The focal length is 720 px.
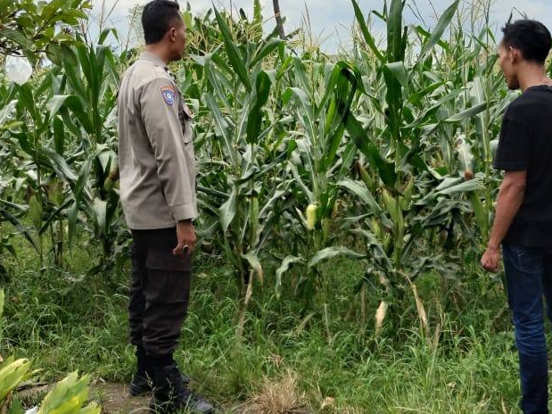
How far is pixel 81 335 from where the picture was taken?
4540 millimetres

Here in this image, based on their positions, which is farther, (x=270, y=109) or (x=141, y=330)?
(x=270, y=109)

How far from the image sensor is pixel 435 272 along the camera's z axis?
4.76m

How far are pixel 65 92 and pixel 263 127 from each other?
1.50 meters

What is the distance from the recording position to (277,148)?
15.6 ft

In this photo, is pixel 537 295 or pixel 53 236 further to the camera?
pixel 53 236

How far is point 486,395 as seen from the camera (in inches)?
135

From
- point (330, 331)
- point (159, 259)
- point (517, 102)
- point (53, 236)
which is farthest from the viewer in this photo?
point (53, 236)

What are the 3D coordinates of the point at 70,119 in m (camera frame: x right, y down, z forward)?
(-1.35, -0.58, 4.91)

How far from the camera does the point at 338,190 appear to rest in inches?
173

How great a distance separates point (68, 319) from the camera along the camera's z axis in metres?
4.77

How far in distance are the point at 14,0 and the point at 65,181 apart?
1884mm

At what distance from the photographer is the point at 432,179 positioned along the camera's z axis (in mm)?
4448

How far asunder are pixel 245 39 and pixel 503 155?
7.89ft

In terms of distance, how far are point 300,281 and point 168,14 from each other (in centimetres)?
185

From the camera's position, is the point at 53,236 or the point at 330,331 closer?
the point at 330,331

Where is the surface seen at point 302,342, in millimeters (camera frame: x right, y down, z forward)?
(154, 751, 4072)

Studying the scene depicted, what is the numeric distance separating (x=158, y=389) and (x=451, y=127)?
223cm

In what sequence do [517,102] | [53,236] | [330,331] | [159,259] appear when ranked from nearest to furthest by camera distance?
1. [517,102]
2. [159,259]
3. [330,331]
4. [53,236]

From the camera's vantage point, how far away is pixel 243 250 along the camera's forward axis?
14.8 ft

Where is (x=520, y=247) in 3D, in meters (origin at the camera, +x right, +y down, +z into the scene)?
(1.08, 0.18, 3.12)

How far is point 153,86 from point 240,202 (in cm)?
127

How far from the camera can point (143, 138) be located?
346cm
